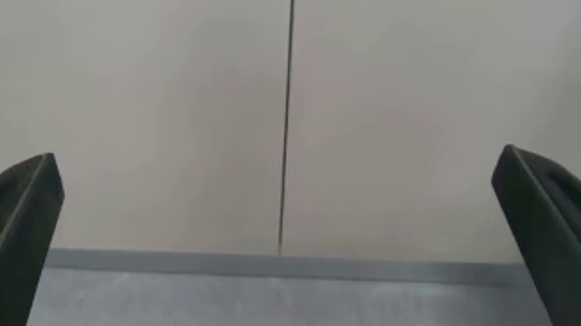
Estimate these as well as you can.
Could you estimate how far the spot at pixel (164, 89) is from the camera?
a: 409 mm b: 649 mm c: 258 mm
b
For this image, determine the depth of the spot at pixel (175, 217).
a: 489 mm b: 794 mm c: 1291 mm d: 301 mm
b
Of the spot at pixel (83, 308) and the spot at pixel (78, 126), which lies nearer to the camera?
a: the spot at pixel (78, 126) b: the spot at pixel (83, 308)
a
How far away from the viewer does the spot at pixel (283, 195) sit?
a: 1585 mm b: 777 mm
b
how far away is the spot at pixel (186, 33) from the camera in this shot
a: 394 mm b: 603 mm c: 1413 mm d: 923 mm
b
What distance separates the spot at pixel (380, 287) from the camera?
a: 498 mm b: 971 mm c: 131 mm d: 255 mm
b
